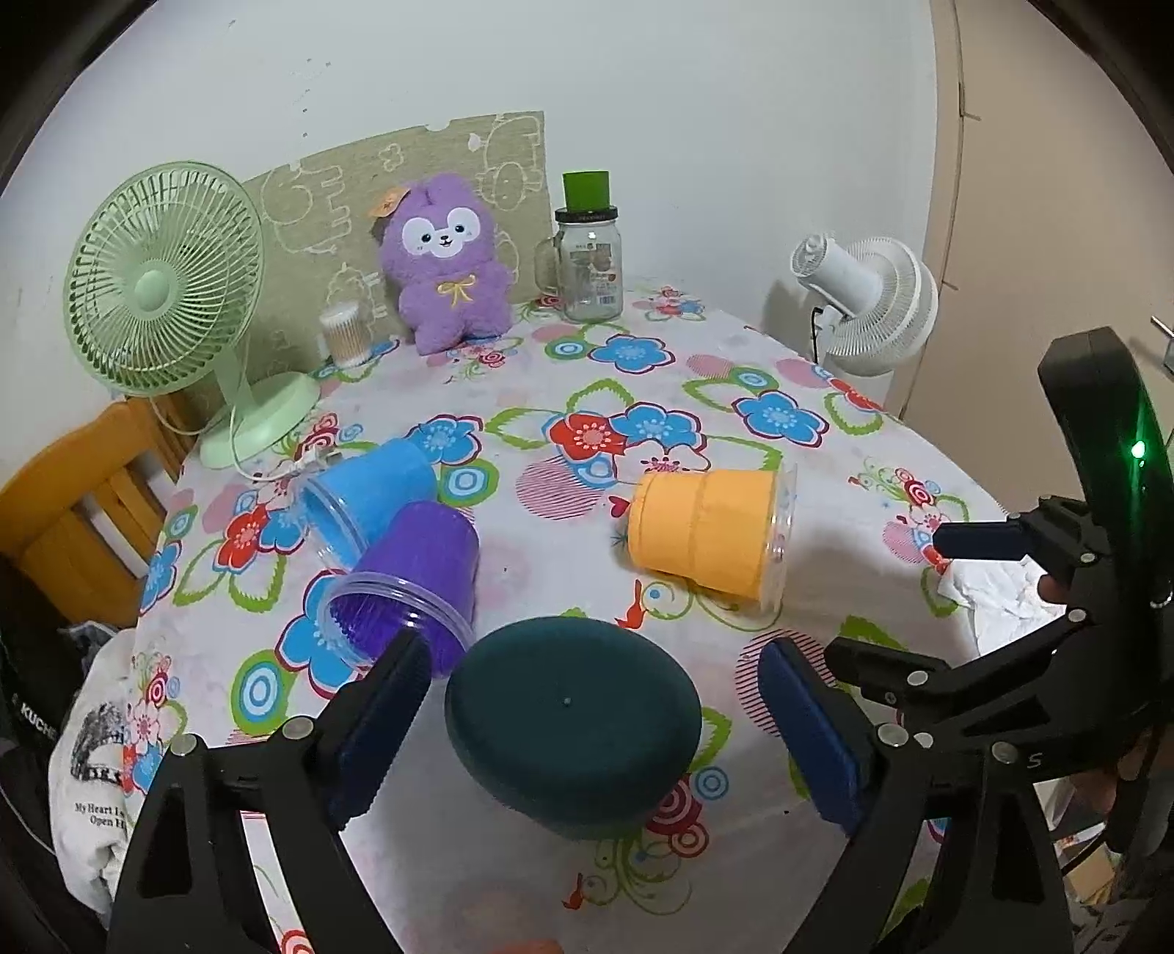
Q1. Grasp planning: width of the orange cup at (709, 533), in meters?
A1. Just about 0.077 m.

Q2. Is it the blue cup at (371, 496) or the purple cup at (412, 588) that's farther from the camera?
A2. The blue cup is deeper.

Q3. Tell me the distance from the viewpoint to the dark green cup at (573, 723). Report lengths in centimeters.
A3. Looks like 9.3 cm.

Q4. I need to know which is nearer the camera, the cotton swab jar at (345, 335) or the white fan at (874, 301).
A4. The closer one is the cotton swab jar.

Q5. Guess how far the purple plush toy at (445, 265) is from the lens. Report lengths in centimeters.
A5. Approximately 43.1 cm.

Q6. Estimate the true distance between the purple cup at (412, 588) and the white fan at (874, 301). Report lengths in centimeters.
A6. 83.7 cm or so.

